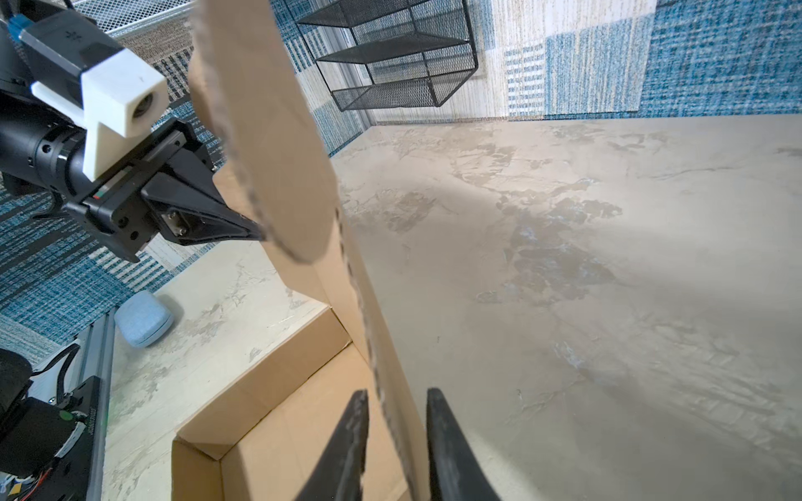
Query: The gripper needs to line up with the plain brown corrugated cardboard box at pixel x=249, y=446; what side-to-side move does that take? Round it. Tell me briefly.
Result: 13 centimetres to the left, more or less.
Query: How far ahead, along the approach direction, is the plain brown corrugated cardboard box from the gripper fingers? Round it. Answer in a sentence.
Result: I'd say 9 centimetres.
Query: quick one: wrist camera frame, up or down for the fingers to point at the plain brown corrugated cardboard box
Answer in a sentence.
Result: The gripper should go down.
